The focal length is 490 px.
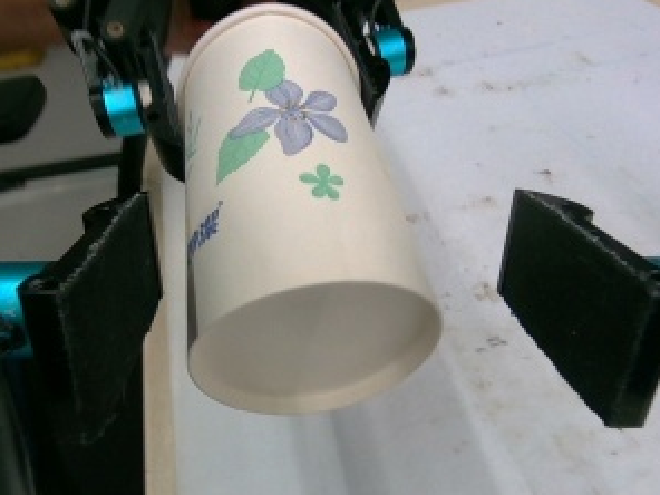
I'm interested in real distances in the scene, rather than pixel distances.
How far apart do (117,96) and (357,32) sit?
0.077 meters

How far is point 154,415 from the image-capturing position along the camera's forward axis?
0.740ft

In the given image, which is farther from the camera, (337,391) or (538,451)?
(538,451)

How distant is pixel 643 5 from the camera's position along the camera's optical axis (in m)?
0.511

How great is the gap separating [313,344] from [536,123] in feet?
1.140

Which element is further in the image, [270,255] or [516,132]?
[516,132]

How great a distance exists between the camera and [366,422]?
0.221 metres

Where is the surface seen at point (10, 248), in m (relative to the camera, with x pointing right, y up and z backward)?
(-0.839, -0.003, -1.202)

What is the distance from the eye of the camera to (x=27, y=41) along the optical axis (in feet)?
0.931

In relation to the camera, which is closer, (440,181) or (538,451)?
(538,451)

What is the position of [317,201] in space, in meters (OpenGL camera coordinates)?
(-0.002, 0.008, -0.084)

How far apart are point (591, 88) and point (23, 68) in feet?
7.363

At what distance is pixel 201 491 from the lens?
0.661 ft

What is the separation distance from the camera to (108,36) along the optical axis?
0.458 feet

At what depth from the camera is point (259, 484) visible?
0.665 ft

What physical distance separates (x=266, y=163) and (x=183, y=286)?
209mm

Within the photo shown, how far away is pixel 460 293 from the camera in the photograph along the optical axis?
26.9 centimetres

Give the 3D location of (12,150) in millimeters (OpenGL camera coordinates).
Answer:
(-1045, 319, -1506)

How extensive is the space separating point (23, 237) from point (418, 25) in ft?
3.868

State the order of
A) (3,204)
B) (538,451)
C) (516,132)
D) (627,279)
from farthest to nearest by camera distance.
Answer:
(3,204) → (516,132) → (538,451) → (627,279)

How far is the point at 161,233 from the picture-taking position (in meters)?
0.314

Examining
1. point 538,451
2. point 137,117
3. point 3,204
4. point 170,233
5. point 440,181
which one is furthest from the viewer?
point 3,204
